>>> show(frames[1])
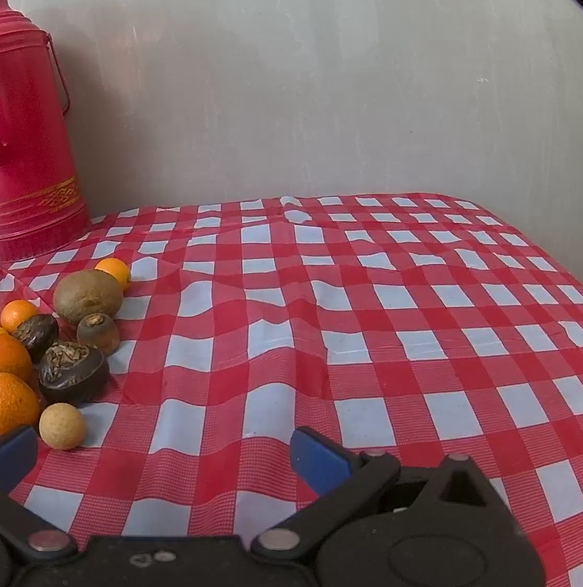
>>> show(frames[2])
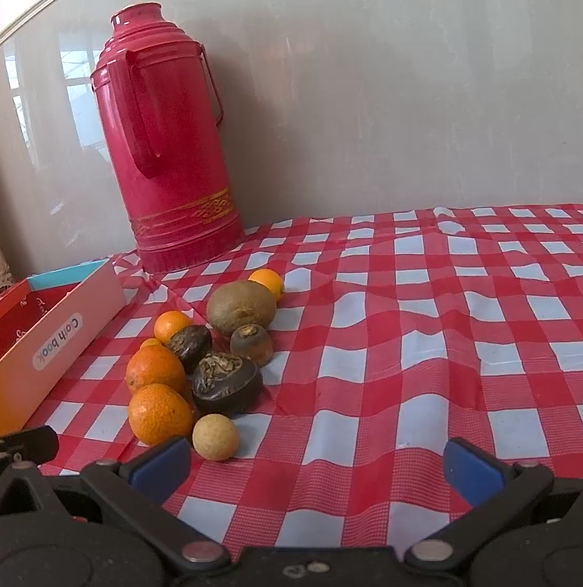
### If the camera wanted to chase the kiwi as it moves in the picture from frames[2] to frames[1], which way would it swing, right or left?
left

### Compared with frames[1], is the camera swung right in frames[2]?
no

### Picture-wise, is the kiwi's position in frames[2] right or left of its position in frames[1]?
right

